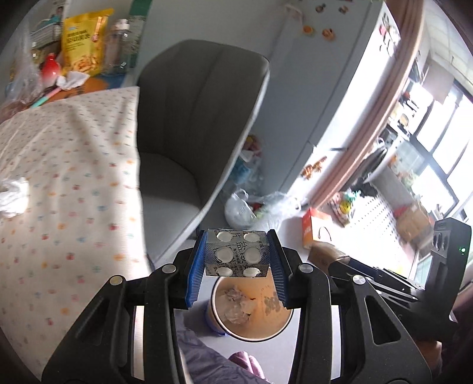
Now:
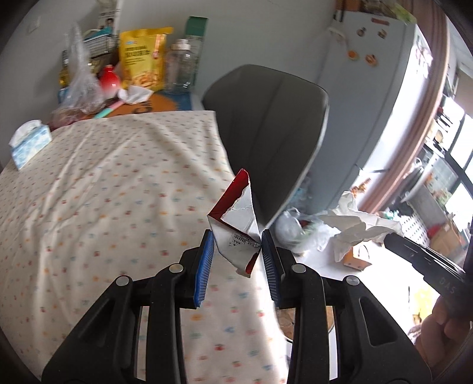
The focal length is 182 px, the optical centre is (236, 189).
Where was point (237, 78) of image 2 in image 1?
[174, 54]
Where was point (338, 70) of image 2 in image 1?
[292, 46]
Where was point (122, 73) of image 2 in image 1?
[63, 59]
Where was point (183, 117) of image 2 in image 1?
[106, 96]
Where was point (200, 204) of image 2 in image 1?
[86, 181]
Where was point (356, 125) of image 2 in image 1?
[309, 101]
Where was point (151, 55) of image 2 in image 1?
[91, 39]
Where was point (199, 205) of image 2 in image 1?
[84, 183]
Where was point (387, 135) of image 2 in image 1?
[344, 110]
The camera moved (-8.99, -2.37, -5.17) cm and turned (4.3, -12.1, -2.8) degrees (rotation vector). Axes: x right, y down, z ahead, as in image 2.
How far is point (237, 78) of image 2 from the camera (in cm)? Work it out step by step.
Match in image 1: (174, 54)
Lens distortion: too large to triangulate
Depth: about 59.4 cm
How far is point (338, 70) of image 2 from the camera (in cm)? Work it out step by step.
Match in image 1: (292, 46)
Lens distortion: too large to triangulate
Depth: about 71.6 cm
